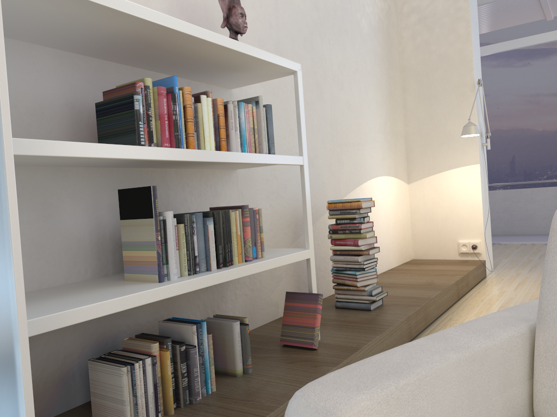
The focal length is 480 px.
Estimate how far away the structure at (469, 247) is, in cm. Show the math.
Edge pixels: (458, 247), (480, 246)
True span ≈ 22.0 cm
Span in the image = √((480 − 458)² + (247 − 246)²) = 22 px
Depth = focal length × true span ÷ span in the image = 480 × 22.0 ÷ 22 = 480.0 cm
